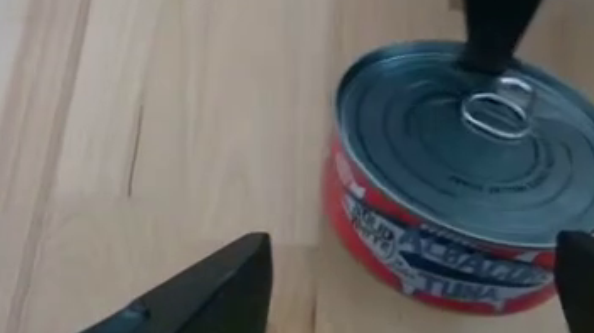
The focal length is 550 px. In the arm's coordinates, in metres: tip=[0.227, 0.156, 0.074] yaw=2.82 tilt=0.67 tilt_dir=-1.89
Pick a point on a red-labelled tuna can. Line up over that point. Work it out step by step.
Red-labelled tuna can: at (481, 164)
Going straight down, the gripper lands at: (385, 297)
Error right in the picture ≈ 0.026 m
Error up in the picture ≈ 0.034 m
Picture right, in the arm's axes = (cos(yaw), sin(yaw)) = (cos(2.82), sin(2.82)) = (-0.949, 0.316)
Picture up, in the arm's axes = (-sin(yaw), cos(yaw)) = (-0.316, -0.949)
Move = error right × picture right + error up × picture up = 0.026 × (-0.949, 0.316) + 0.034 × (-0.316, -0.949) = (-0.035, -0.024) m
New position = tip + move = (0.227, 0.156) + (-0.035, -0.024) = (0.192, 0.132) m
Length of the move = √((-0.035)² + (-0.024)²) = 0.042 m
Lined up already (within 0.02 m)? 0.042 ≥ 0.02, so no
